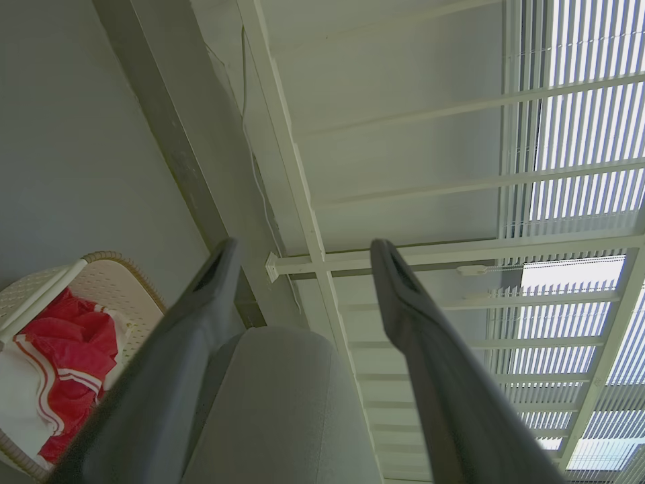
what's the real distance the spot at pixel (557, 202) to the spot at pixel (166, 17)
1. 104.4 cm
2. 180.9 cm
1
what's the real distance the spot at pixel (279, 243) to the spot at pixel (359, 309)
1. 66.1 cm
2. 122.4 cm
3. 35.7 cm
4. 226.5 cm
3
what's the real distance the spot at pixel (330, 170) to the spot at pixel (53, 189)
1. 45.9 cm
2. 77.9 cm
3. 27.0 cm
2
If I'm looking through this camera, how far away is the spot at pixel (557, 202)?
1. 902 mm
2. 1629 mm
1
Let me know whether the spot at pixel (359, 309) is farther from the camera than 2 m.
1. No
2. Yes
1
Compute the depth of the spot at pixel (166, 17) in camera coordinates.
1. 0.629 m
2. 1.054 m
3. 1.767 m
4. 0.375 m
1
